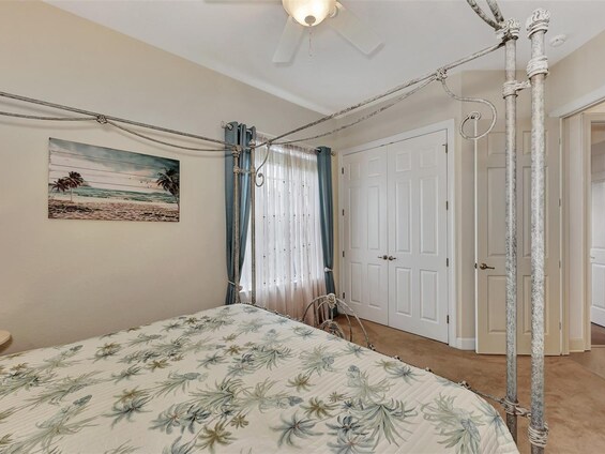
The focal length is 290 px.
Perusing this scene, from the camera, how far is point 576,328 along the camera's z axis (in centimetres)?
272

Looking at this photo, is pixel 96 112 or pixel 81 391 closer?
pixel 81 391

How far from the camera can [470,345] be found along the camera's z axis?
284 cm

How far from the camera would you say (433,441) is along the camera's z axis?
0.85 meters

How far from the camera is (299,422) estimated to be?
0.96 meters

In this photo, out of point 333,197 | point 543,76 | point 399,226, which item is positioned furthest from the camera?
point 333,197

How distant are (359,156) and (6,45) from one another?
10.7 feet

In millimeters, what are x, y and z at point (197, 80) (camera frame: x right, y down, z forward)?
(-967, -1358, 2708)

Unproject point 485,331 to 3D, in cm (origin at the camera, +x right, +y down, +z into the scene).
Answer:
(182, 104, 274)

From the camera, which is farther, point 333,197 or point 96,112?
point 333,197

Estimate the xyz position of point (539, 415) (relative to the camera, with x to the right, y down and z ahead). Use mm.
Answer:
(878, 701, 1012)

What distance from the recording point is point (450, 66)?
135cm

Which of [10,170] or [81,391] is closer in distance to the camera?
[81,391]

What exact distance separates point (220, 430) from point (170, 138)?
231 cm

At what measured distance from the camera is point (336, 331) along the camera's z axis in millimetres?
2194

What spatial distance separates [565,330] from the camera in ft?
8.73

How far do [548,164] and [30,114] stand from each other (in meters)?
4.23

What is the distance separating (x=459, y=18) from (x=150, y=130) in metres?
2.56

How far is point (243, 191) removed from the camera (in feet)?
9.32

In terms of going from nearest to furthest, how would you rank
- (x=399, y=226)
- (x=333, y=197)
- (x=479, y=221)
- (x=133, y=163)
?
(x=133, y=163) < (x=479, y=221) < (x=399, y=226) < (x=333, y=197)

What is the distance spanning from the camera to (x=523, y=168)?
2677 millimetres

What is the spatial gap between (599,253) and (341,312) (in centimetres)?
331

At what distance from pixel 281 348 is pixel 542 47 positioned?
1.74 metres
